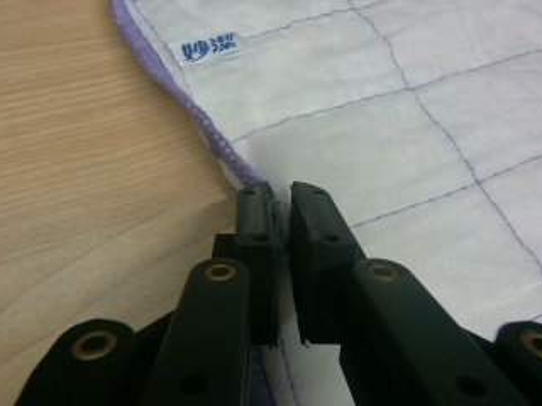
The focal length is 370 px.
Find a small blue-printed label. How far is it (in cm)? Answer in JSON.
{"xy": [219, 46], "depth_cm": 14.7}
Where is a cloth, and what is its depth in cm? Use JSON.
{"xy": [419, 105], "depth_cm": 14.4}
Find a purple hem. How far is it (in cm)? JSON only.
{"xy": [136, 41], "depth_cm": 14.3}
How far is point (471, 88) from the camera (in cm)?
15.1
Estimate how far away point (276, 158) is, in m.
0.114
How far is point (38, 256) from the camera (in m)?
0.105
